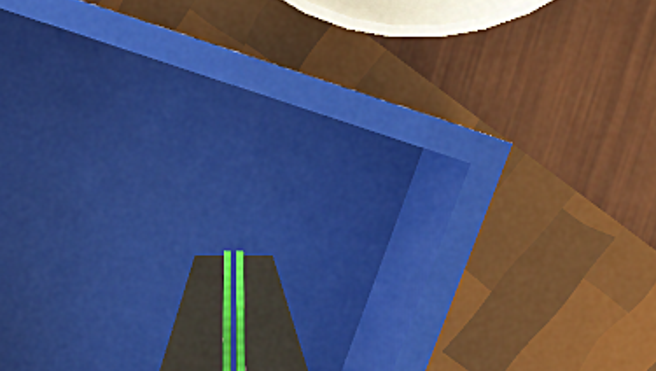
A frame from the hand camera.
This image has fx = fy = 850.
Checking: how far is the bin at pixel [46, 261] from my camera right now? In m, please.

0.270 m

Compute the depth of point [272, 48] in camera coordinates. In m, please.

0.269 m

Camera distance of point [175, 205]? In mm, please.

271 mm

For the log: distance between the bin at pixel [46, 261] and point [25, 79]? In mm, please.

60 mm

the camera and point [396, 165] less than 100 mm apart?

Nope

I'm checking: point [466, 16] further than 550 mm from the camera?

Nope

